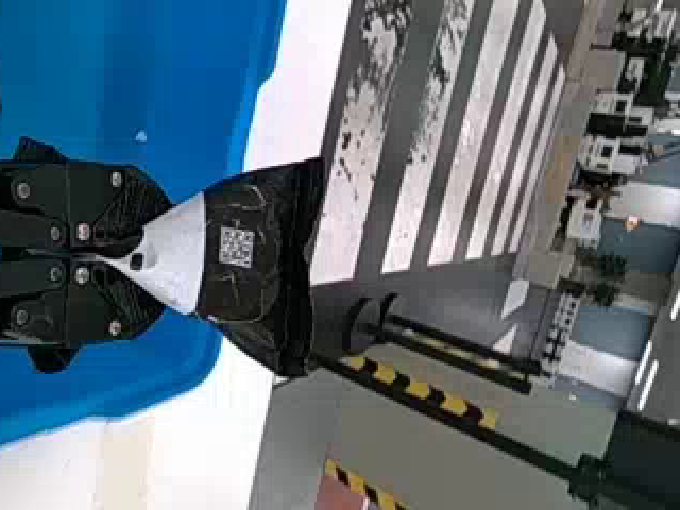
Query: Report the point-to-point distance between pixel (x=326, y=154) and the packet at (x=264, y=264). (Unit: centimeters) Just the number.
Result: 170.6
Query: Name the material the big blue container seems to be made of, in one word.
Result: Plastic
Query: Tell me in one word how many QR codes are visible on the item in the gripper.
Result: One
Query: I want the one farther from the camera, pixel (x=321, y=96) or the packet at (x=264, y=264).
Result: pixel (x=321, y=96)
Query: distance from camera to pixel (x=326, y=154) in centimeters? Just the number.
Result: 181.5
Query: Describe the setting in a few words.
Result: A large indoor space with a painted crosswalk
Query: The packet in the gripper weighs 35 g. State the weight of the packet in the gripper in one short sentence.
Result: The packet in the gripper weighs 35 g.
